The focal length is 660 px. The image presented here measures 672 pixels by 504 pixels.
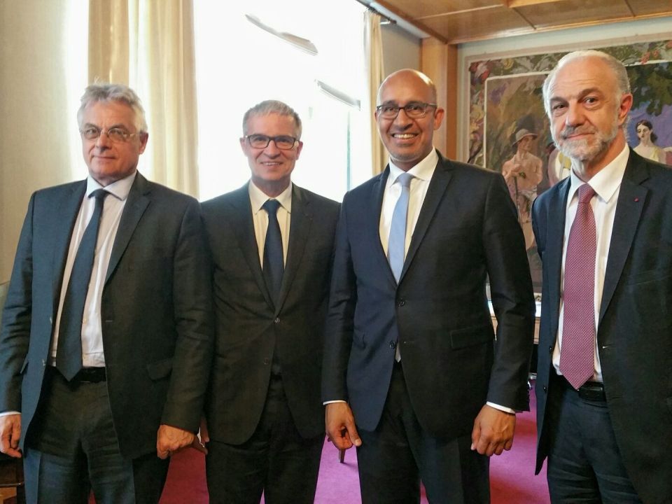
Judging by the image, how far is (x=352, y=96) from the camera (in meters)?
5.76

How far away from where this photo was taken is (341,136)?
589cm

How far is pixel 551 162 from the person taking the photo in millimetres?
6640

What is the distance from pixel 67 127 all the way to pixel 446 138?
460 centimetres

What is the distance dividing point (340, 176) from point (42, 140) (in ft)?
10.1

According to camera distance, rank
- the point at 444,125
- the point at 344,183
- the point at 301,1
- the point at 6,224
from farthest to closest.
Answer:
the point at 444,125 → the point at 344,183 → the point at 301,1 → the point at 6,224

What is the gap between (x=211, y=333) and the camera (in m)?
1.94

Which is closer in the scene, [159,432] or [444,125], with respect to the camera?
[159,432]

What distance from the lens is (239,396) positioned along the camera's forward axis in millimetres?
1971

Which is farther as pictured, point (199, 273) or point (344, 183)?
point (344, 183)

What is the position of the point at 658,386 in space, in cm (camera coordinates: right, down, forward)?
(79, 33, 161)

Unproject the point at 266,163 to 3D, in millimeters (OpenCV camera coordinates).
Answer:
(-218, -278, 2084)

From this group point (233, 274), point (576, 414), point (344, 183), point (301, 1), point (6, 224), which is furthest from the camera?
point (344, 183)

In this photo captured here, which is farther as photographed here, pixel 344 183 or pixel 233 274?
pixel 344 183

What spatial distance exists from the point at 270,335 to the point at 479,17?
5153mm

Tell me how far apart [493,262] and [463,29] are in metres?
5.38

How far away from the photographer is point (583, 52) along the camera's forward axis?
70.1 inches

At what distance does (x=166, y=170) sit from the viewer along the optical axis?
12.3ft

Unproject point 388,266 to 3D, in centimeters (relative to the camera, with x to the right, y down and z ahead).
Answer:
(15, 4, 188)

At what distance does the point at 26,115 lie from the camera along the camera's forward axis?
3.15m

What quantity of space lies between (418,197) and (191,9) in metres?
2.57

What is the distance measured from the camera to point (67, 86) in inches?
130

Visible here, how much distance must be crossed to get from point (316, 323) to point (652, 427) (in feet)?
3.22
